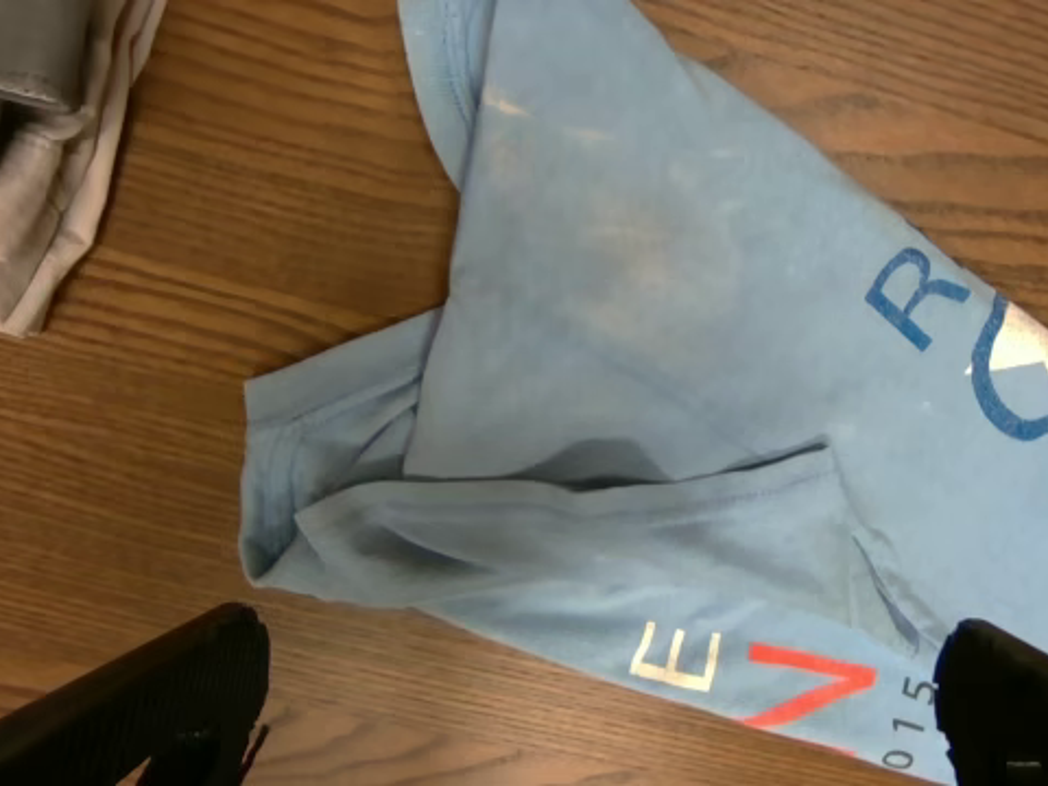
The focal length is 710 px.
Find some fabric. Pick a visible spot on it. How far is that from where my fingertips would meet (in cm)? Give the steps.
Where the fingertips would meet: at (600, 645), depth ≈ 9.5 cm
Fabric: at (723, 433), depth ≈ 26.9 cm
Ahead = object depth − fingertip depth = 26.9 − 9.5 = 17.4 cm
Right of the fingertips ≈ 4.5 cm
Down from the fingertips ≈ -1.9 cm
Distance = √(ahead² + right² + down²) = √(17.4² + 4.5² + (-1.9)²) = 18.1 cm
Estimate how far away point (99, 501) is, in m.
0.260
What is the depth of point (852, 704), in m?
0.286
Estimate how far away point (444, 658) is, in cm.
28.2
